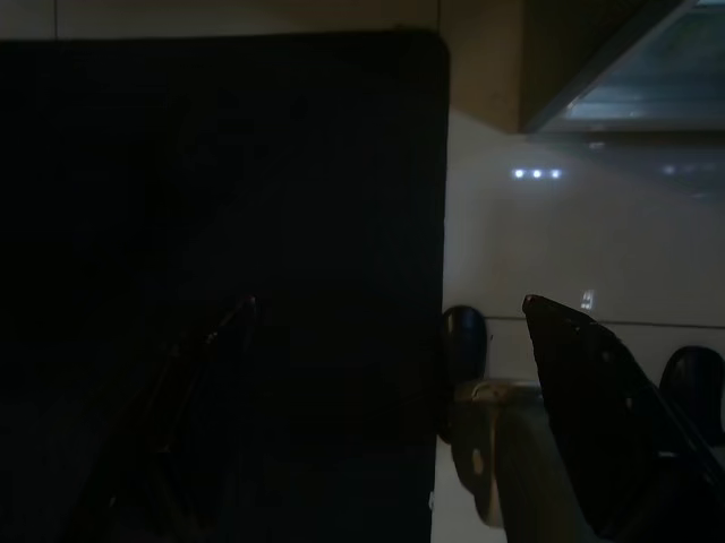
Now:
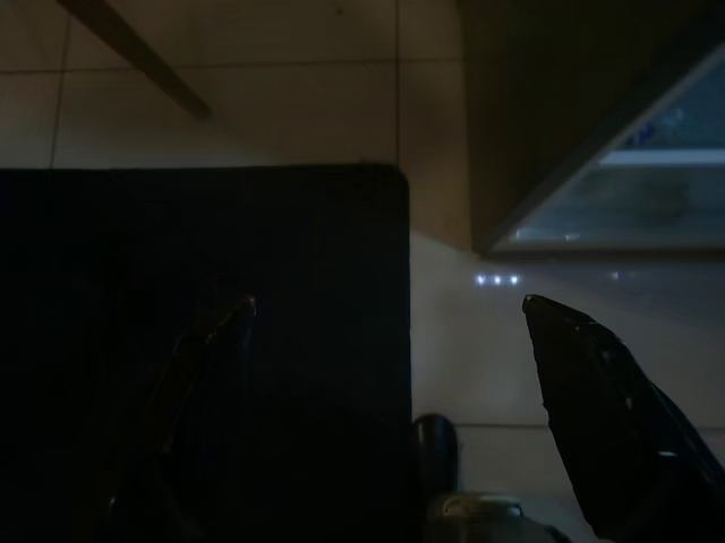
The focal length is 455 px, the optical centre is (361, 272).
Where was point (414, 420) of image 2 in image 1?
[444, 311]
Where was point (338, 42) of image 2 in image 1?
out of view
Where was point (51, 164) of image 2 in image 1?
[56, 33]
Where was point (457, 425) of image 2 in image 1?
[487, 318]
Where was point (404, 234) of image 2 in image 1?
[443, 113]
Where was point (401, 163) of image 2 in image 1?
[443, 28]
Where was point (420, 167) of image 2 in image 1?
[465, 33]
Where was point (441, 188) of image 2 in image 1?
[487, 58]
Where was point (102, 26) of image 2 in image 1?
out of view
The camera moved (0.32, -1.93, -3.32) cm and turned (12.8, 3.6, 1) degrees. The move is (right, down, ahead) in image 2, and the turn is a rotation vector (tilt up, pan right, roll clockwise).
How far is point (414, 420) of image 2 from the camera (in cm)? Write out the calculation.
Same point in image 1: (444, 311)
Lens distortion: small
Without the rotation = (444, 311) rotated by (-12.8, -3.6, -1) degrees = (419, 415)
Parallax in x = 419 - 414 = 5 px, too small to triangulate
Estimated depth ≈ 65.8 cm
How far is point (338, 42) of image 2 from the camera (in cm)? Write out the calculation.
Same point in image 1: out of view, so can't triangulate
Estimated depth ≈ 79.8 cm
